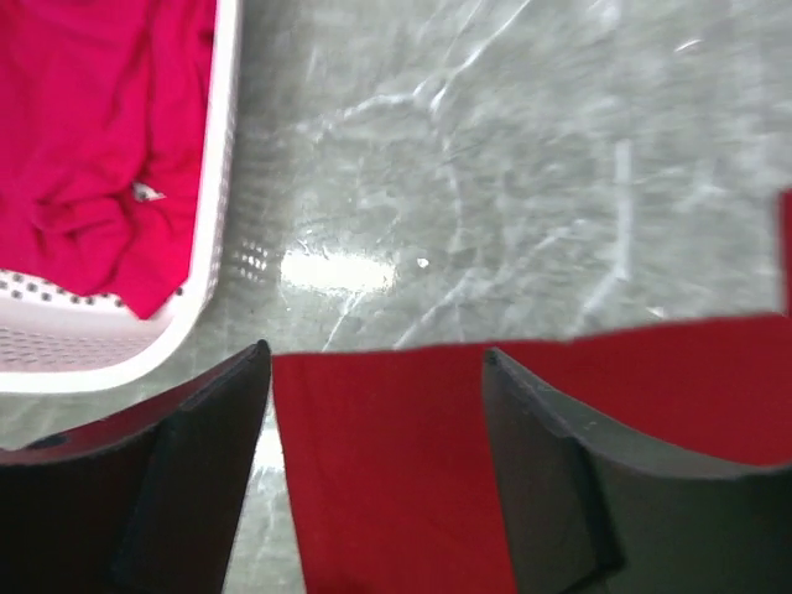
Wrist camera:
For the fingertips to be even with the red cloth @ column 105, row 79, the arm must advance 22 centimetres.
Compared with the jaws, the red cloth @ column 105, row 79 is off to the left.
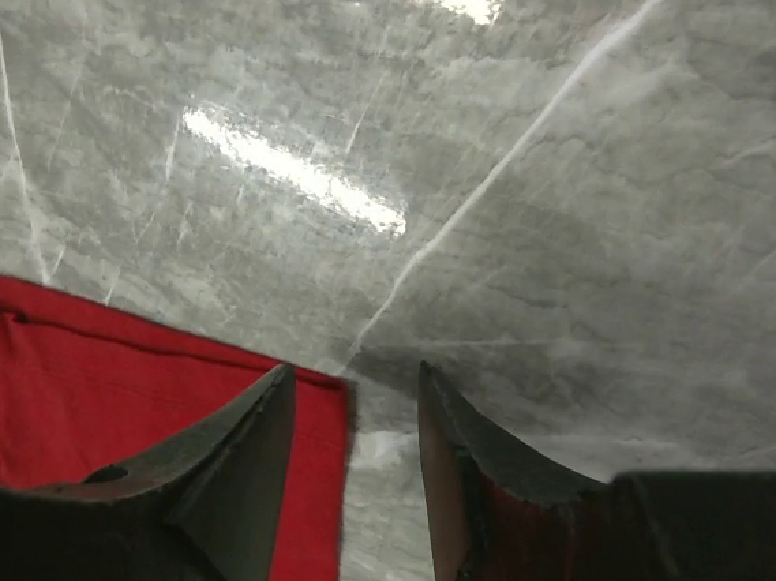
For the fingertips to be even with the red cloth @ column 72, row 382, the arm must advance 3 centimetres.
Compared with the jaws, the red cloth is off to the left.
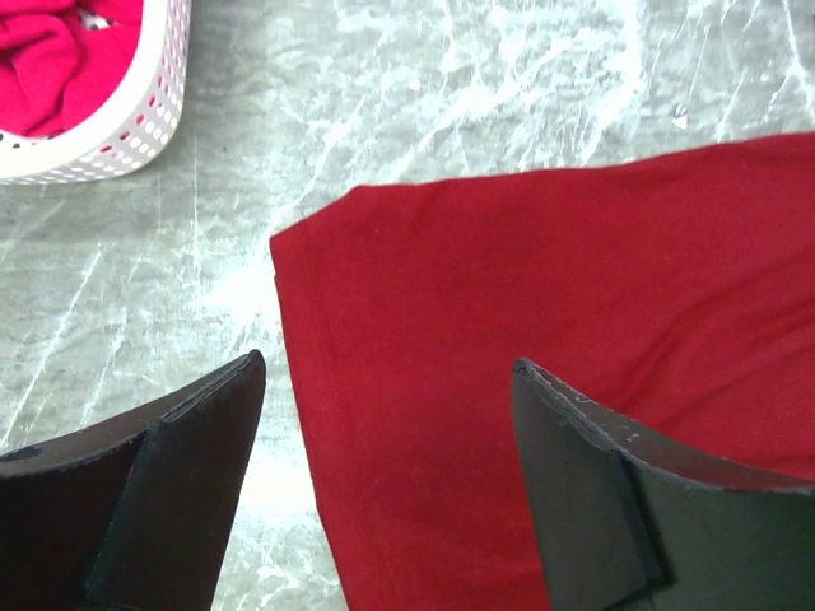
For the fingertips to be even with the red cloth @ column 655, row 279, the arm must advance 13 centimetres.
Compared with the jaws, the red cloth @ column 655, row 279 is off to the right.
